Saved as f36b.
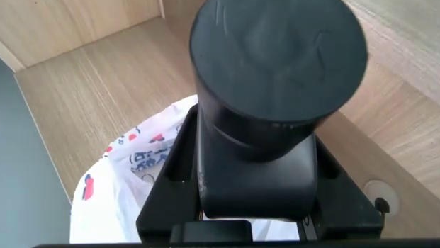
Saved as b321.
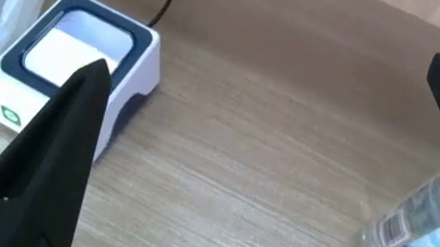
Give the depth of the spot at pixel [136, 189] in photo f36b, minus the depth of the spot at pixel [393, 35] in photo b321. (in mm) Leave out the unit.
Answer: -190
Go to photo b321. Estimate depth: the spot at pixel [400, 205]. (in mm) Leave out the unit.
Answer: 286
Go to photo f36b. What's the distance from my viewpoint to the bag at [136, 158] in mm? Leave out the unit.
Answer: 358
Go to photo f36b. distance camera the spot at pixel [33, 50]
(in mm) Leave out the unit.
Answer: 451
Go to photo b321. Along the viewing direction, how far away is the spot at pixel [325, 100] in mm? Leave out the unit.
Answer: 415
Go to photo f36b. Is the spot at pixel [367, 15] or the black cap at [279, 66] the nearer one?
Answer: black cap at [279, 66]
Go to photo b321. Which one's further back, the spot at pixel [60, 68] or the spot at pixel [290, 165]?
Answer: spot at pixel [290, 165]
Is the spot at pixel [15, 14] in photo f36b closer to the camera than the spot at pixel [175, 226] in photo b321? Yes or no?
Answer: No.
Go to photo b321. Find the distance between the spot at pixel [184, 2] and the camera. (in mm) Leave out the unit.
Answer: 454
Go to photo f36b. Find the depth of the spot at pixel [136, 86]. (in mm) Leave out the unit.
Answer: 459
